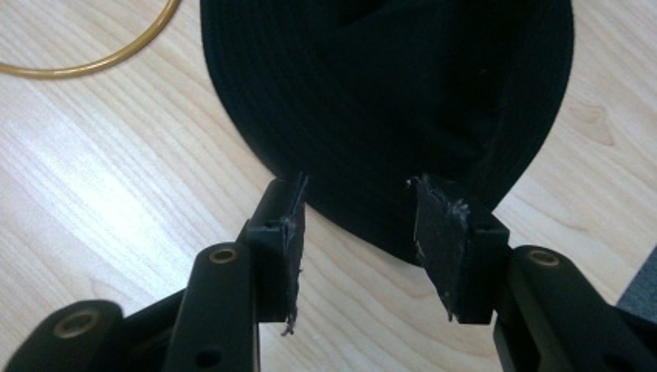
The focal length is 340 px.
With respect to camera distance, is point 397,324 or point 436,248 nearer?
point 436,248

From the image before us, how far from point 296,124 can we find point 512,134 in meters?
0.139

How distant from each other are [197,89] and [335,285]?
5.81 inches

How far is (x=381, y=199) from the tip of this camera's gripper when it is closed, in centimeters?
8.8

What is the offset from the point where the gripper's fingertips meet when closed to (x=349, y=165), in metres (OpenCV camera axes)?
(0.004, -0.018, 0.084)

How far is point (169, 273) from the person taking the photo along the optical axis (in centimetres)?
19.2

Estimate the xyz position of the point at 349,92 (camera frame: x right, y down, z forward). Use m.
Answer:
(0.013, -0.054, 0.196)

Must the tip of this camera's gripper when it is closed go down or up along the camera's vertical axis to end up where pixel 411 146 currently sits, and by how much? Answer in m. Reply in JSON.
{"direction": "up", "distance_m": 0.029}

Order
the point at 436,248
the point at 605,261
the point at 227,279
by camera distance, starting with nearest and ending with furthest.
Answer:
the point at 227,279 → the point at 436,248 → the point at 605,261

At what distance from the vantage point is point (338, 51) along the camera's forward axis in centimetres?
19.0

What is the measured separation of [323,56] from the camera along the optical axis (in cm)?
19.8

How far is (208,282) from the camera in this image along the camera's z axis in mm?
63

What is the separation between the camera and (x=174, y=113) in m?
0.206

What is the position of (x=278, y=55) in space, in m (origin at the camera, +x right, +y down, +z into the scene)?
(-0.031, -0.080, 0.207)

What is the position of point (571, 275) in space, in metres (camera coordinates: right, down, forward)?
(0.046, 0.017, 0.063)

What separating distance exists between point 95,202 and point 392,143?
176 millimetres

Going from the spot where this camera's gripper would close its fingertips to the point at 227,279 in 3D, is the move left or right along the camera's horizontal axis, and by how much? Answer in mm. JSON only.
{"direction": "left", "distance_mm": 28}

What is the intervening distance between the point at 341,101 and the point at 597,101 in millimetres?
183

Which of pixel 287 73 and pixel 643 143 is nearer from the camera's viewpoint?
pixel 287 73

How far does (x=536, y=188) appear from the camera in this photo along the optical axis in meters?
0.219

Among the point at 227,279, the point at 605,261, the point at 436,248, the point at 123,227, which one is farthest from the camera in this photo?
the point at 605,261

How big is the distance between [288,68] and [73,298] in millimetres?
180

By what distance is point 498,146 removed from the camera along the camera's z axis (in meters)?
0.213

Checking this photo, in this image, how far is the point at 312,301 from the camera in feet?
0.646

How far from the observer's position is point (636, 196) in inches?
8.85

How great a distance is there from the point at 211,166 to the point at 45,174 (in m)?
0.094
